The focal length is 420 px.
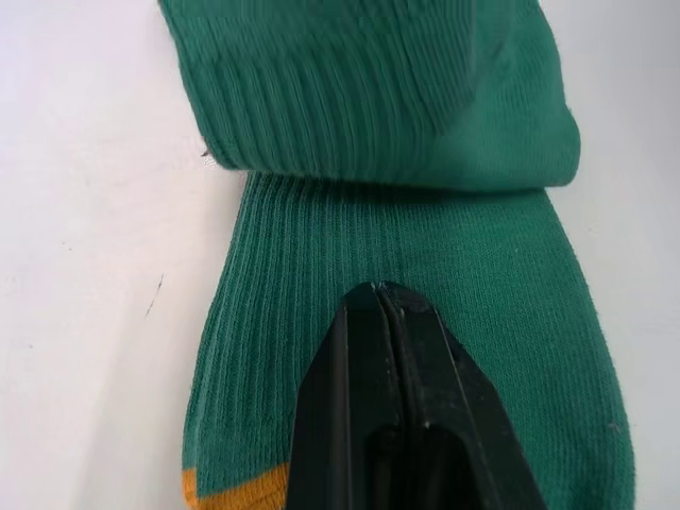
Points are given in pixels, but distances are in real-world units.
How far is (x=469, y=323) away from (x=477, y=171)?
0.131 ft

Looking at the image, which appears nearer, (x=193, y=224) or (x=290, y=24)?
(x=290, y=24)

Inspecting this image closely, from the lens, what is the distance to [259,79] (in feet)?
0.25

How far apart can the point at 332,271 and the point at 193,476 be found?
0.05 metres

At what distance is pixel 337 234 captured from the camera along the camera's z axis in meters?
0.11

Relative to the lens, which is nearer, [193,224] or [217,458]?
[217,458]

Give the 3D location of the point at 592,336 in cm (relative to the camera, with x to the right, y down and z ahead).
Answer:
(5.7, 1.9, 9.4)

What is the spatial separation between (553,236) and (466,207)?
24 mm

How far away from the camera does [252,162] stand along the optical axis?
9.1 cm

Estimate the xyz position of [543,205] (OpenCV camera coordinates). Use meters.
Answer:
(0.056, -0.013, 0.116)

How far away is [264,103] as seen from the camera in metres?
0.08

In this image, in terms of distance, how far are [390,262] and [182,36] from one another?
0.07 m

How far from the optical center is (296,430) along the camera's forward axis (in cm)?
6.0

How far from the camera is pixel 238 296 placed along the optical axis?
0.308 feet

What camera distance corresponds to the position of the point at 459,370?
6.4 cm

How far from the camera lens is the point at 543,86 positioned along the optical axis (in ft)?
0.41

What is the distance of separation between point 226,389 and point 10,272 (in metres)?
0.08

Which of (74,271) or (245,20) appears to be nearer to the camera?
(245,20)

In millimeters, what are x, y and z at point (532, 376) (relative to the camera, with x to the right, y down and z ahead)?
(41, 26, 88)

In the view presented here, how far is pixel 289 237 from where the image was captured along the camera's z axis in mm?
103

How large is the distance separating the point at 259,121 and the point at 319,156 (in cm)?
1.7
